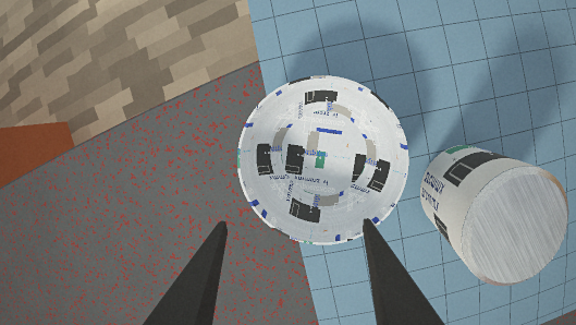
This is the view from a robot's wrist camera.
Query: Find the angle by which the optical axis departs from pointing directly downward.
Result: 12 degrees.
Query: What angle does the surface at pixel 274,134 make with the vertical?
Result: 34 degrees.
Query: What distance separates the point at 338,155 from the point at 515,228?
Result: 147 mm.
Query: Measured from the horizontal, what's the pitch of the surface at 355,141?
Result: 0 degrees.
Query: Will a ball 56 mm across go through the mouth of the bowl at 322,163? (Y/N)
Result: Y.
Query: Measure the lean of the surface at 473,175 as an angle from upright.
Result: 0 degrees.
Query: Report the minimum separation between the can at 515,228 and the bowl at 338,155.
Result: 24 mm.
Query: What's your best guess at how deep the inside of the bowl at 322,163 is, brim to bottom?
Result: 45 mm.
